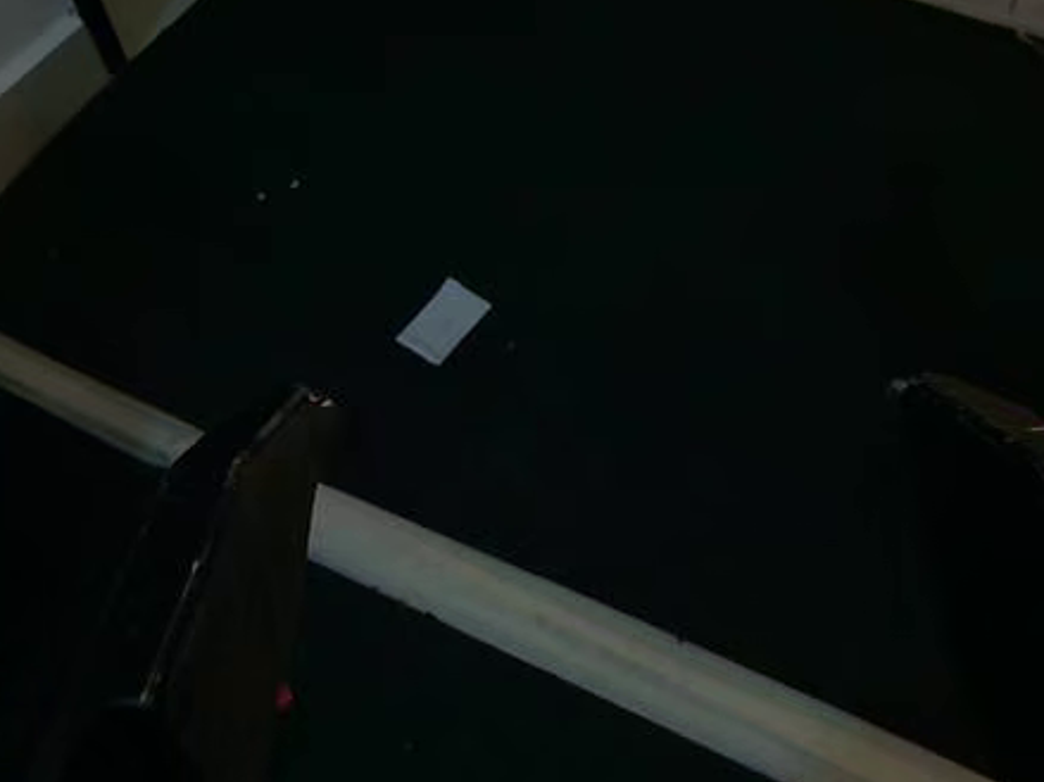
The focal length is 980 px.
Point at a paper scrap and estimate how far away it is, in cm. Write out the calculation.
Position in the image: (455, 310)
Edge pixels: (417, 352), (469, 293)
Size in the image = √((469 - 417)² + (352 - 293)²) = 79 px
Actual size ≈ 8.2 cm
Distance = focal length · actual size / size in the image = 980 · 8.2 / 79 = 101.7 cm
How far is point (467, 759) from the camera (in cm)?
77.8
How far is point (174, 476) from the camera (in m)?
0.08
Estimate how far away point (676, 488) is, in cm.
89.9
